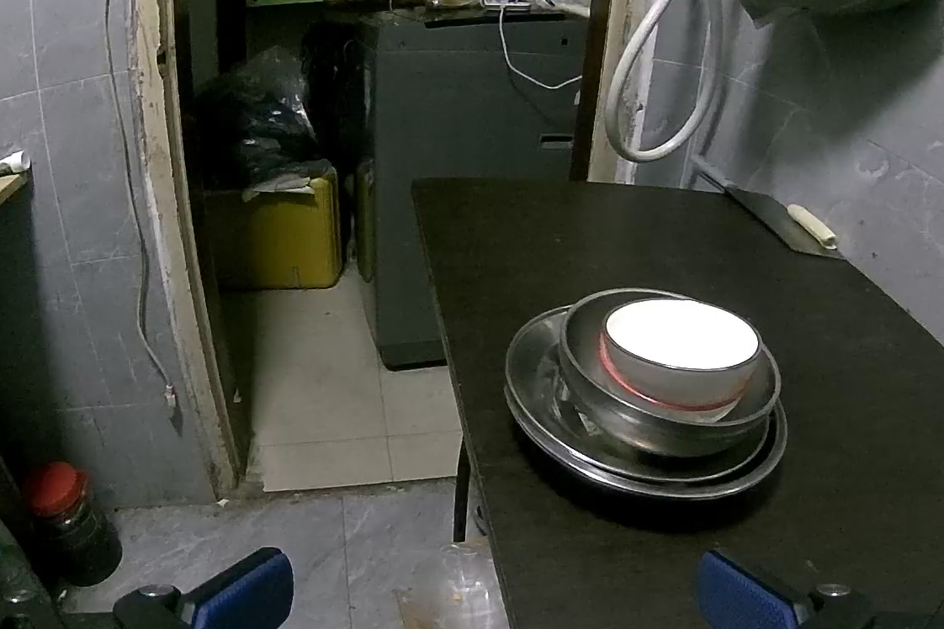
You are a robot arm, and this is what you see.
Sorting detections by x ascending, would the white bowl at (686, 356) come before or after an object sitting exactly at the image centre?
after
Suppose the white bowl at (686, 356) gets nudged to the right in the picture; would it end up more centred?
no
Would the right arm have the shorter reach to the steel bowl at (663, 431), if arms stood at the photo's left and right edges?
yes
